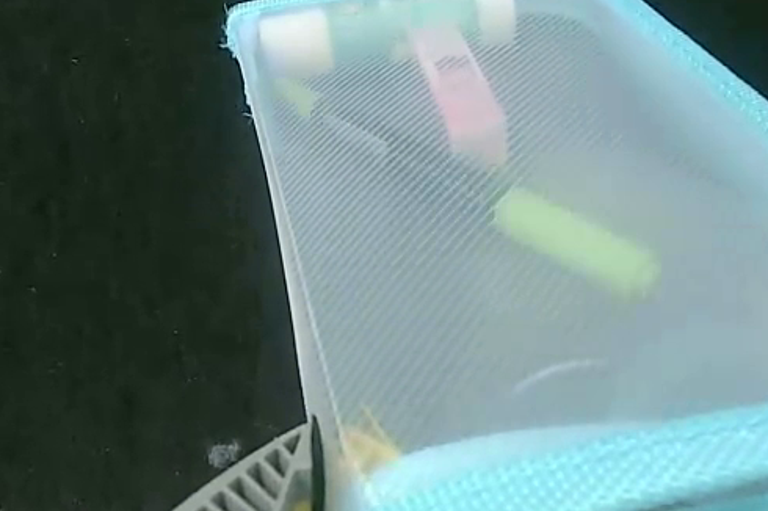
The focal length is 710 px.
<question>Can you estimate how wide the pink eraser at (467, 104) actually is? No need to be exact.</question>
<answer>2 centimeters</answer>
